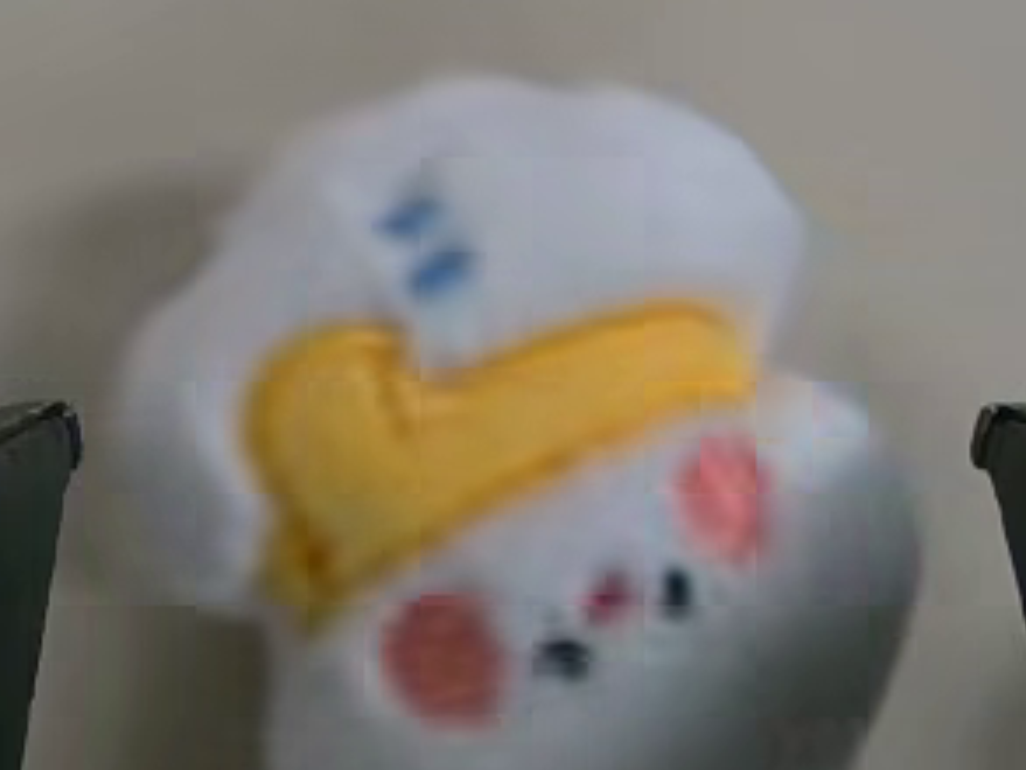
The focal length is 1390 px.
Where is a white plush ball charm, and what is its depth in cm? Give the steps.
Location: (509, 537)
Edge pixels: (264, 767), (837, 390)
Apparent size = √((837 - 264)² + (767 - 390)²) = 686 px
Actual size ≈ 5.1 cm
Distance = focal length × actual size / apparent size = 1390 × 5.1 / 686 = 10.3 cm
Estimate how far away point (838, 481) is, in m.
0.101
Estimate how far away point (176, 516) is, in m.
0.105
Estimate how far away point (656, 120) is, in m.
0.118
